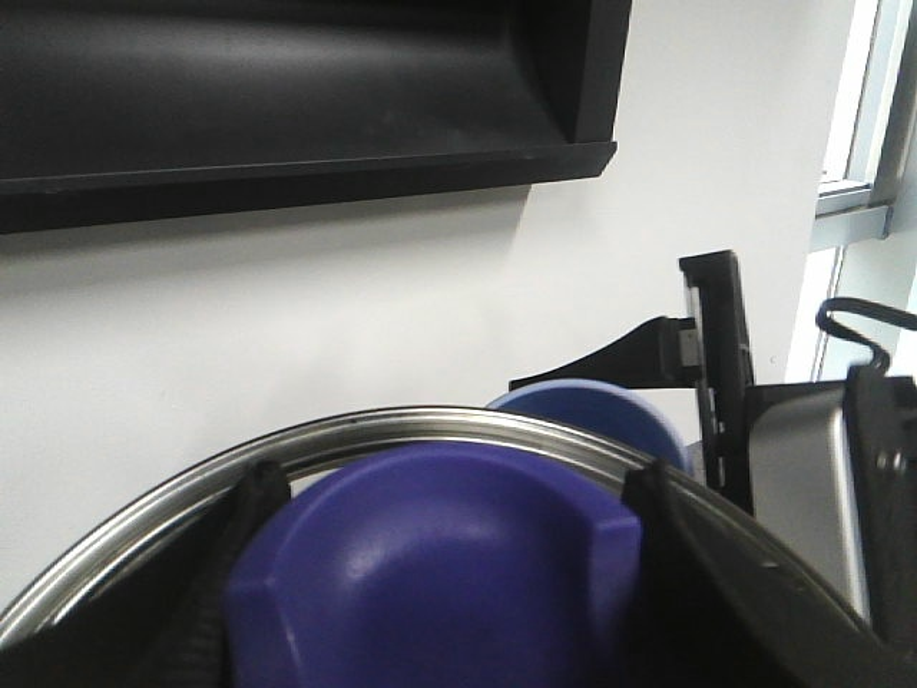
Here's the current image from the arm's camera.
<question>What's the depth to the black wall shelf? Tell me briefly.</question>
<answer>Close to 12.0 inches.</answer>
